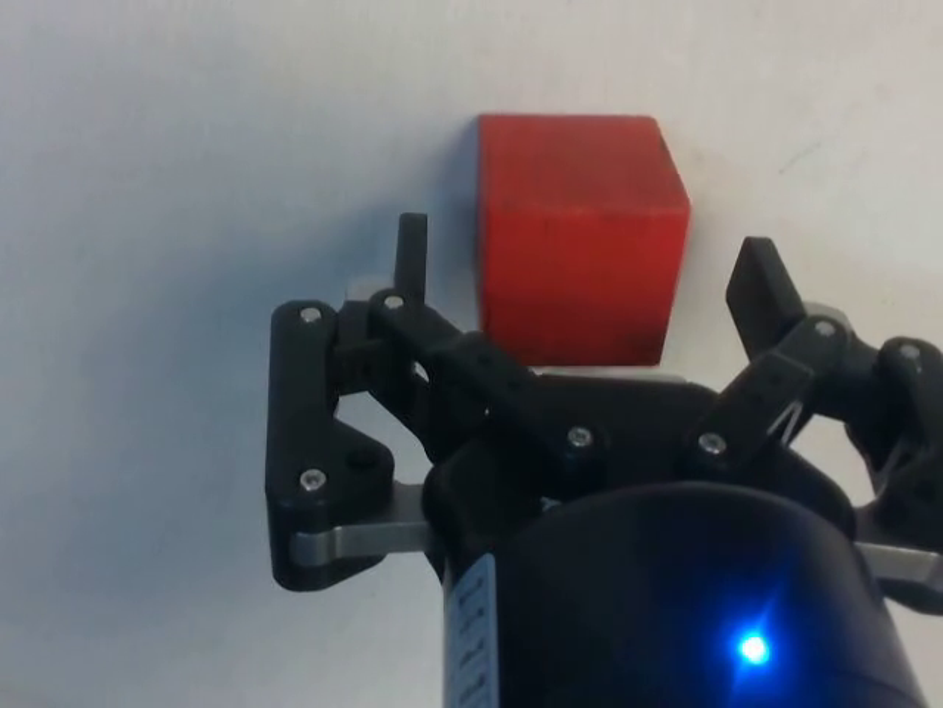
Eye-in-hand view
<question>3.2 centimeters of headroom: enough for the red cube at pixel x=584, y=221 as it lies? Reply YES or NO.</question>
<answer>NO.</answer>
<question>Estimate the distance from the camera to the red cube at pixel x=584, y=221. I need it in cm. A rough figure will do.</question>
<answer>21</answer>
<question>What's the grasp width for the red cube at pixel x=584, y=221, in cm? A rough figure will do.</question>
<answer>5</answer>
